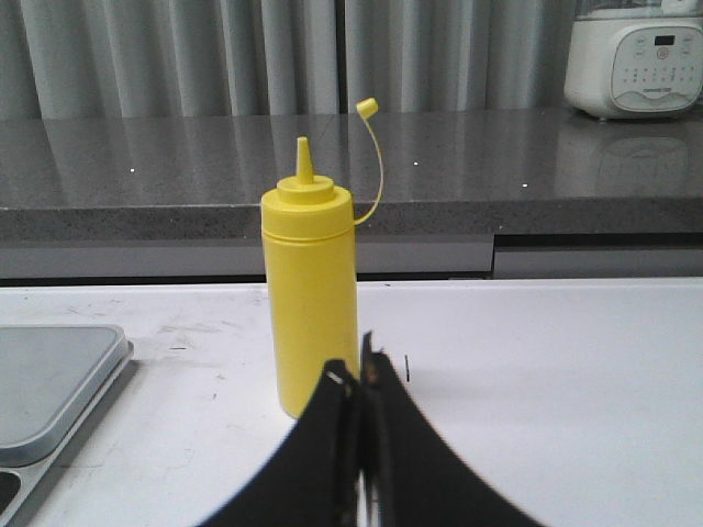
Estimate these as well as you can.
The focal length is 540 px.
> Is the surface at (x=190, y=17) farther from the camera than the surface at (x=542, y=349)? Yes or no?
Yes
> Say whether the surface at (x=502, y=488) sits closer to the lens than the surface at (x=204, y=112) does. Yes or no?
Yes
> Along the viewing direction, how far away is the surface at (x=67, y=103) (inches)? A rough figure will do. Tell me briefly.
Looks like 46 in.
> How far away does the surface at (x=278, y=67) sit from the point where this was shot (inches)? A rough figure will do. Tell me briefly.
About 44 in.
